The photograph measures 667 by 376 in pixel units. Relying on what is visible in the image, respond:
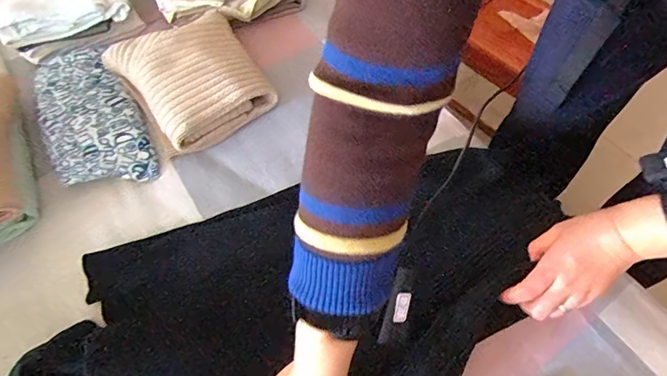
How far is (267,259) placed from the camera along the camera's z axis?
53.1cm

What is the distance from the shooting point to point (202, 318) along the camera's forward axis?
509mm

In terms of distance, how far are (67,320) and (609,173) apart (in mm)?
869

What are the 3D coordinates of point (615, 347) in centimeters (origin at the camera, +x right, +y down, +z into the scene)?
(31.1, 17.4, 48.5)

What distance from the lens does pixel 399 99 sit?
27.8 cm

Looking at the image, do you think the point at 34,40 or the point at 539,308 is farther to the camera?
the point at 34,40

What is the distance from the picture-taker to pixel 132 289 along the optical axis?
52.3 cm

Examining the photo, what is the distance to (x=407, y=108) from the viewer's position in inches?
11.12

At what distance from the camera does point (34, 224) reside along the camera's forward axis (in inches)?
22.63

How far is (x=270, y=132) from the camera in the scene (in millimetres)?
636

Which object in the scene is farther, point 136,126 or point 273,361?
point 136,126

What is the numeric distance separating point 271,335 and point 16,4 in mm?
628

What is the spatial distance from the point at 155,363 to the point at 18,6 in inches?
22.41

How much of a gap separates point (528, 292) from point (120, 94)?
61.8cm

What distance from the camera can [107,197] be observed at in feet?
1.941

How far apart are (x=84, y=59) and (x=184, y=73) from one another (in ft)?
0.670

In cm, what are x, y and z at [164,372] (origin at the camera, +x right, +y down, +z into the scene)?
(-17.7, 19.2, 48.3)

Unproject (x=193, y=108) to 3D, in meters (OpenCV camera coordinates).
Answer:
(-0.193, -0.111, 0.605)

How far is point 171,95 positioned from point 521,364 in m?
0.553

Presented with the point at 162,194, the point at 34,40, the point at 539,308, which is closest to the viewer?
the point at 539,308

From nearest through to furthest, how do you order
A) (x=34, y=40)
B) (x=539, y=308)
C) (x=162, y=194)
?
(x=539, y=308)
(x=162, y=194)
(x=34, y=40)

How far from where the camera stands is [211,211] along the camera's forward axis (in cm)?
58.1

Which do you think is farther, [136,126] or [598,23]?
[136,126]
